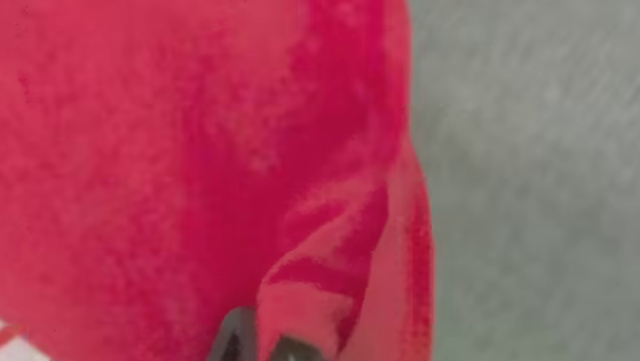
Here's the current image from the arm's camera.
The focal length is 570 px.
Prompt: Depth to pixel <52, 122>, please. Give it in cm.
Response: 13.5 centimetres

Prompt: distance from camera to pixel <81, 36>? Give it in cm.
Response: 13.9 centimetres

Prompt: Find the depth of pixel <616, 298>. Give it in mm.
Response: 170 millimetres

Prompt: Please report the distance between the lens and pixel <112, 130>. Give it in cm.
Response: 13.6 centimetres

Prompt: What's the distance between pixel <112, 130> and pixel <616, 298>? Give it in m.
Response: 0.147 metres

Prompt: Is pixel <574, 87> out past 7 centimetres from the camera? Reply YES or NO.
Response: YES

